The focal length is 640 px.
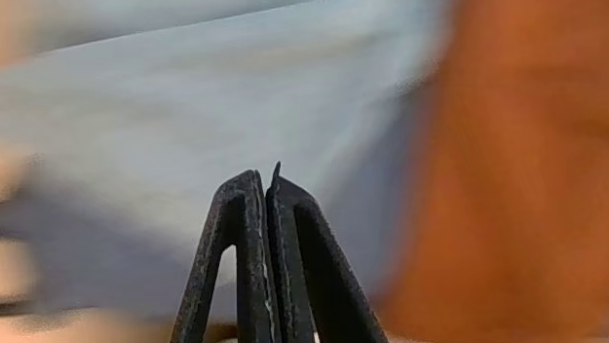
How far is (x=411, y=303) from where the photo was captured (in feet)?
1.709

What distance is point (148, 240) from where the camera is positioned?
1.452 ft

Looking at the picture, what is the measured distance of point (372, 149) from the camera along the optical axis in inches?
18.65

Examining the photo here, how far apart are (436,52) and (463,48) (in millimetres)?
18

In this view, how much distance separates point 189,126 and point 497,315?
291mm

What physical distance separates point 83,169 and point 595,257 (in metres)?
0.388

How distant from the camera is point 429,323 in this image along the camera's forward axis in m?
0.533

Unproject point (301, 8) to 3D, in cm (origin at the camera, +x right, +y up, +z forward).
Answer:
(-0.4, 11.0, 44.4)

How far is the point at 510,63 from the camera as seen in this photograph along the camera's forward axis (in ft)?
1.574

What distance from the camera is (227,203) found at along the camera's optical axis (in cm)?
11.6

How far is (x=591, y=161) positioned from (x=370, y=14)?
0.203 metres

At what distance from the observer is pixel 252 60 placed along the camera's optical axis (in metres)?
0.430

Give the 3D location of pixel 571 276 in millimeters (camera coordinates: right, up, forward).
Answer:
(198, -80, 510)

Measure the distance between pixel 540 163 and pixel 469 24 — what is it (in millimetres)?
113

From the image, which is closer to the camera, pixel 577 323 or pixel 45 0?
pixel 45 0

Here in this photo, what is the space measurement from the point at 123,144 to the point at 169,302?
126mm

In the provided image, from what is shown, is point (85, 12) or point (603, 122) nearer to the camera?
point (85, 12)

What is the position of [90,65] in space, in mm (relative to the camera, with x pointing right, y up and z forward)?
(-150, 74, 433)

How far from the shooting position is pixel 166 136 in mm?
423

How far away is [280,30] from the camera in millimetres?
433

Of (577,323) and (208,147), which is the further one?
(577,323)
